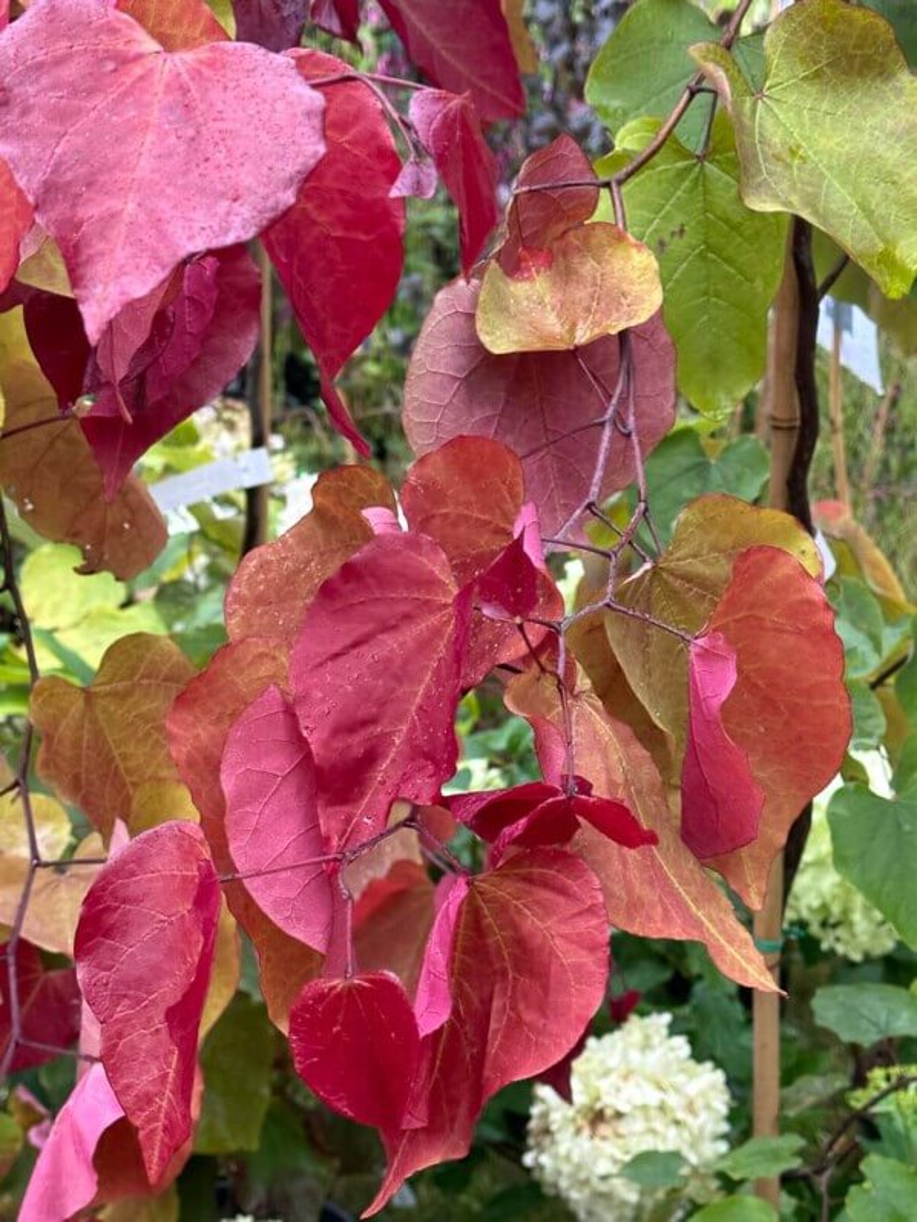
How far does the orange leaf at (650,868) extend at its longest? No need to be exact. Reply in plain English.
Approximately 10 cm.

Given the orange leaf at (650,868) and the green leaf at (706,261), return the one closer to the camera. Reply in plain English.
The orange leaf, I think.

